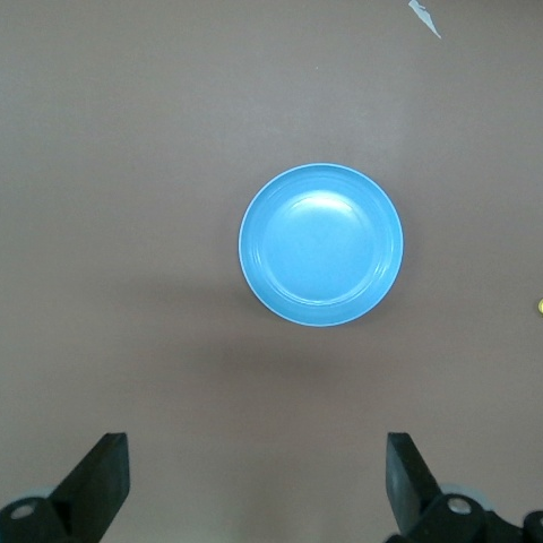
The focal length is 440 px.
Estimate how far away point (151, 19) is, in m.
0.506
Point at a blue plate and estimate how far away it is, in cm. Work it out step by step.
Position in the image: (321, 234)
Endpoints: (263, 187), (378, 302)
Apparent size = sqrt((378 - 263)^2 + (302 - 187)^2) = 163 px
Real size: about 19.7 cm
Distance = focal length * real size / apparent size = 440 * 19.7 / 163 = 53.2 cm
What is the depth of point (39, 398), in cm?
58.2
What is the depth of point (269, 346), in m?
0.570
